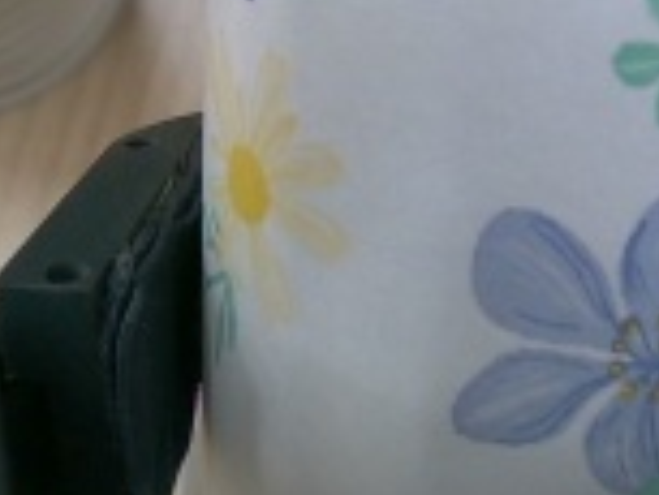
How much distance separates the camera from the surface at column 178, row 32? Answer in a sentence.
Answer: From where the picture was taken, the surface at column 178, row 32 is about 8.0 inches away.
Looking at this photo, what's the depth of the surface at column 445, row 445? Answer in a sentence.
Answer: Measured from the camera, the surface at column 445, row 445 is 2.7 inches away.
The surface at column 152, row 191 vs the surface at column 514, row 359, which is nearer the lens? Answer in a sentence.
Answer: Of the surface at column 152, row 191 and the surface at column 514, row 359, the lower depth value goes to the surface at column 514, row 359.
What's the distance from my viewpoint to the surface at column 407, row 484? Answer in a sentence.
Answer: The depth at the surface at column 407, row 484 is 2.8 inches.
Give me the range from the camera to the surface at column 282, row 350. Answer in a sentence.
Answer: The range from the camera to the surface at column 282, row 350 is 2.9 inches.
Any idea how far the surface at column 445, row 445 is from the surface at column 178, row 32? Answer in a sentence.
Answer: The 3D distance between the surface at column 445, row 445 and the surface at column 178, row 32 comes to 6.0 inches.
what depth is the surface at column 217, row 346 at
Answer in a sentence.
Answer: The distance from the camera to the surface at column 217, row 346 comes out to 3.3 inches.
